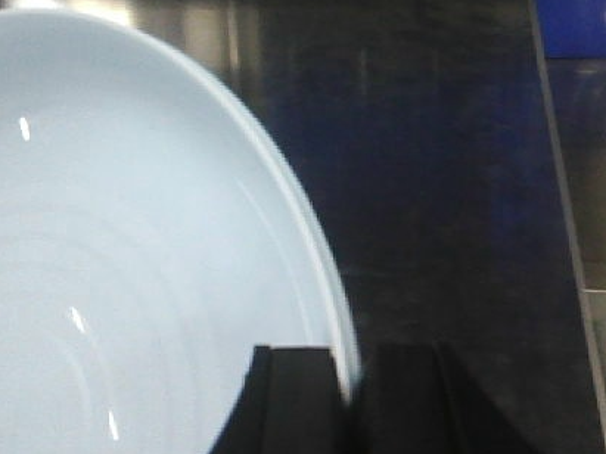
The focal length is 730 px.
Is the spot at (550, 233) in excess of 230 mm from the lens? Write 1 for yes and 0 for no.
1

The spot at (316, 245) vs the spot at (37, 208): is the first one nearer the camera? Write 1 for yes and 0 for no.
1

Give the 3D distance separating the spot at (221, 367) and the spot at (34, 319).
48 mm

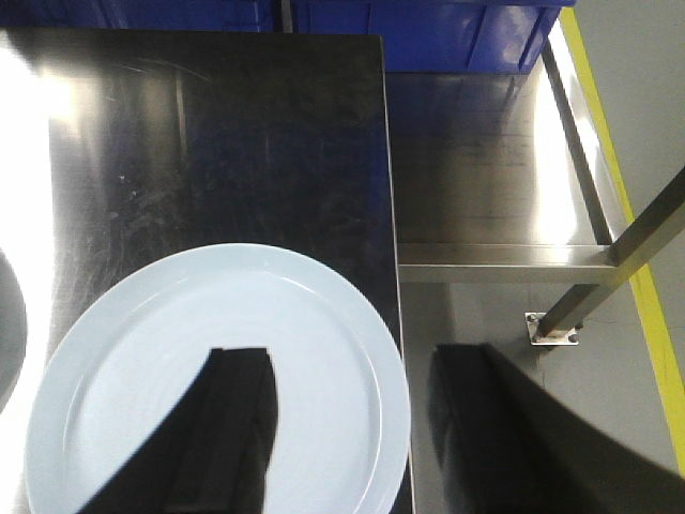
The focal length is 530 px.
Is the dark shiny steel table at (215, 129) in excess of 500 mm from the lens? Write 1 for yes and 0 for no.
0

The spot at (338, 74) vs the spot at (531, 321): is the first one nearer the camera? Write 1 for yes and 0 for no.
1

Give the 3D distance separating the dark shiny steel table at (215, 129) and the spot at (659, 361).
1180 mm

